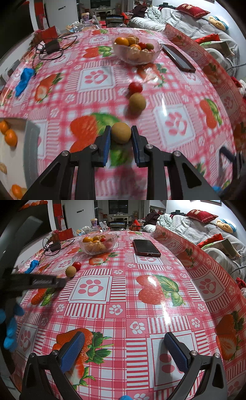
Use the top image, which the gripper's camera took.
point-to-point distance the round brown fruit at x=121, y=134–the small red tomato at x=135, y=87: 7.9 cm
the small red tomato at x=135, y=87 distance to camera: 14.6 cm
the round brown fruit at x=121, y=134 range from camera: 9.9 cm
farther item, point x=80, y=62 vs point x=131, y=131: point x=80, y=62
